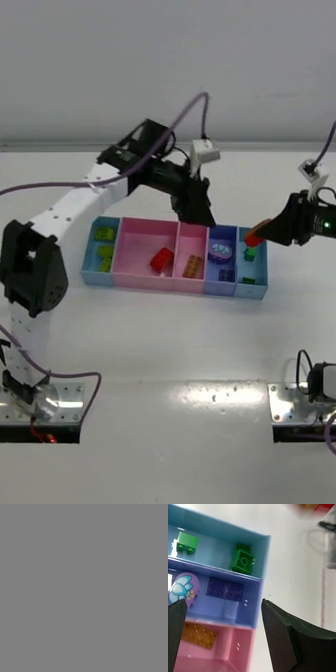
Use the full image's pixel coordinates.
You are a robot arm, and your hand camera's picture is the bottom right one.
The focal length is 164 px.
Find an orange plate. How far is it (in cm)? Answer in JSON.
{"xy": [199, 634], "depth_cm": 27.6}
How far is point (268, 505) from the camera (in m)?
0.357
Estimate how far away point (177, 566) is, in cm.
24.8
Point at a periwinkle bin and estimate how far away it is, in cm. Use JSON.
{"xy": [252, 604], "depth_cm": 26.3}
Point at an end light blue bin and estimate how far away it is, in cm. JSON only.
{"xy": [217, 522], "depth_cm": 24.9}
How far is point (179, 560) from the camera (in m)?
0.219
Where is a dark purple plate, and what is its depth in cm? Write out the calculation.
Pixel: (225, 588)
Edge pixels: (208, 585), (242, 593)
Size in the image = sqrt((242 - 208)^2 + (593 - 585)^2) = 35 px
True size: about 6.6 cm
Distance from the camera = focal length * true size / size in the image = 164 * 6.6 / 35 = 30.9 cm
